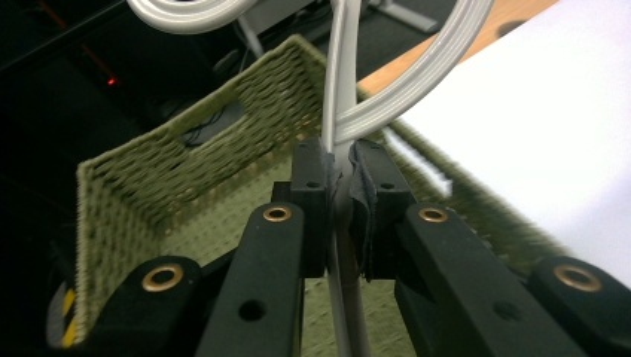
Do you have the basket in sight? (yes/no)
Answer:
Yes
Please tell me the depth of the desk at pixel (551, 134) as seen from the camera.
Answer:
Approx. 12.6 inches
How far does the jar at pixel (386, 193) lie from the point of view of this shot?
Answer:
I don't see the jar anywhere in the frame.
